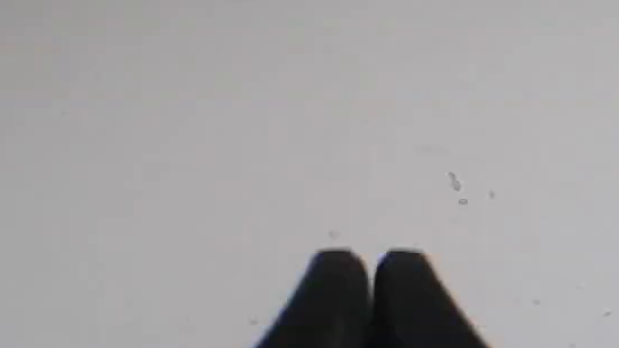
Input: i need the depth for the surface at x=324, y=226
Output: I'd estimate 37.0 cm.
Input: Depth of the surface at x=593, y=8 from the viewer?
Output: That's 46.8 cm.
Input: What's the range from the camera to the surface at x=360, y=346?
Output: Close to 9.5 cm.
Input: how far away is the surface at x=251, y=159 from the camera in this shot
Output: 40.3 cm.
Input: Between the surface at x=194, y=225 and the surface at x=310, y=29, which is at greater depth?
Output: I'd go with the surface at x=310, y=29.
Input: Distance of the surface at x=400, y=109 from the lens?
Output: Its depth is about 41.9 cm.
